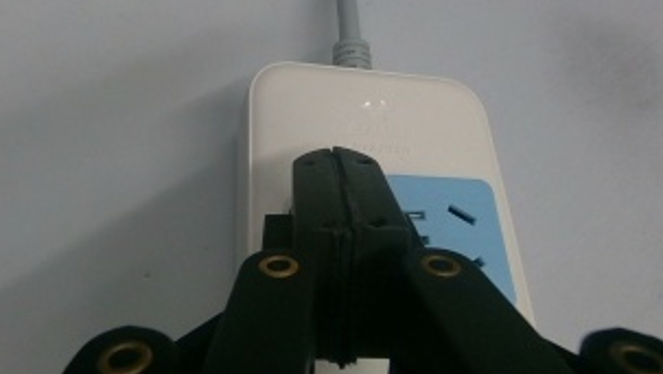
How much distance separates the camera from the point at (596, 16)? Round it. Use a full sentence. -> In this image, the depth of the point at (596, 16) is roughly 22 centimetres.
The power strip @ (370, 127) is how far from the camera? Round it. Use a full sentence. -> The power strip @ (370, 127) appears at a camera distance of 13 centimetres.
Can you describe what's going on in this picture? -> A black gripper with its jaws closed is reaching over a white power strip with a blue socket panel. The strip lies on a plain, light grey surface, and a grey cable runs from its far end. Soft shadows fall across the surface on the left.
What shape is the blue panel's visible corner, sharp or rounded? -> The blue panel's visible corner is rounded.
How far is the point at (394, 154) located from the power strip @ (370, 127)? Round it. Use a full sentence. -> The direct distance between the point at (394, 154) and the power strip @ (370, 127) works out to 1 centimetre.
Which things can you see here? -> I can see a white power strip with a blue panel, a grey cable and a black gripper, all against a pale grey surface.
